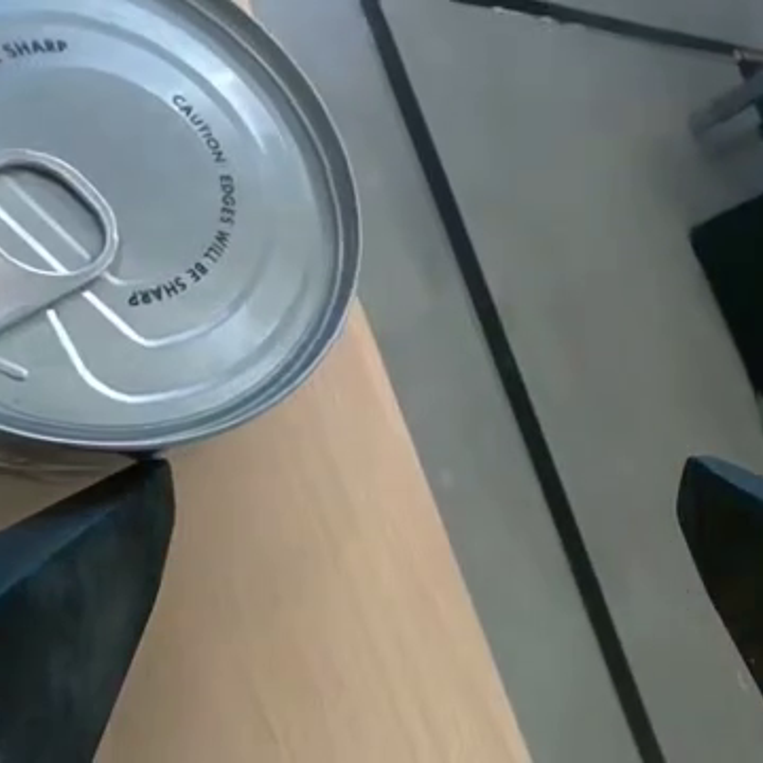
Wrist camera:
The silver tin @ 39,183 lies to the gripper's left.
